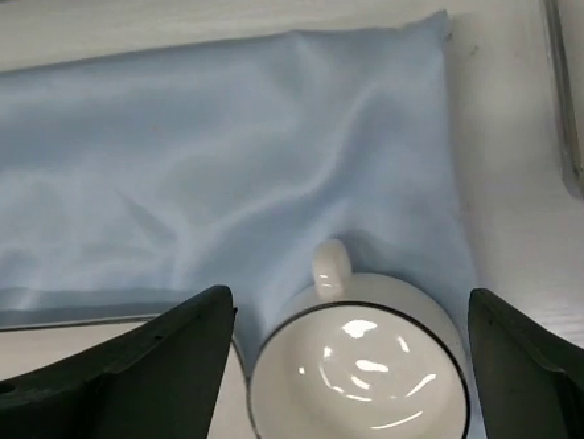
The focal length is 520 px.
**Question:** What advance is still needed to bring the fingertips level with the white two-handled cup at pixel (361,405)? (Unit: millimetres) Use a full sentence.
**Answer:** Projected onto the approach axis, the distance from the fingertips to the white two-handled cup at pixel (361,405) comes to 28 mm.

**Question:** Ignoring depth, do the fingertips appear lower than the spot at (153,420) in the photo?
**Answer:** No.

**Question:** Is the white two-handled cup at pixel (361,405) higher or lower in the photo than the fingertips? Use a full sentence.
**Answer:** The white two-handled cup at pixel (361,405) is lower in the photo.

